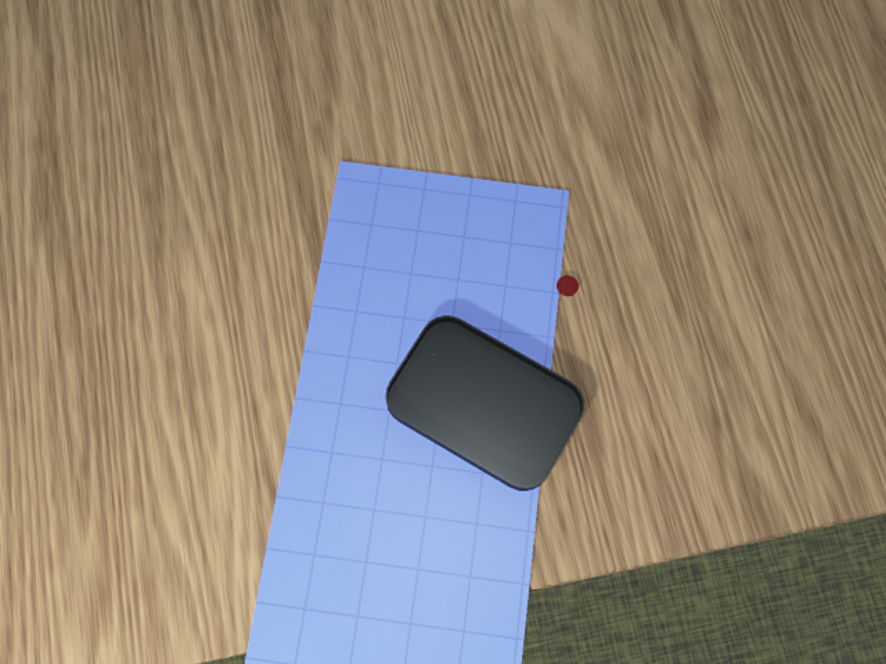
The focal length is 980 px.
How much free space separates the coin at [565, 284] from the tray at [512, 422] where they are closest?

7.9 cm.

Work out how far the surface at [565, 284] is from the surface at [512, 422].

15.2 cm.

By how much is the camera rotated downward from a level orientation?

71°.

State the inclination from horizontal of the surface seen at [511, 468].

0°.

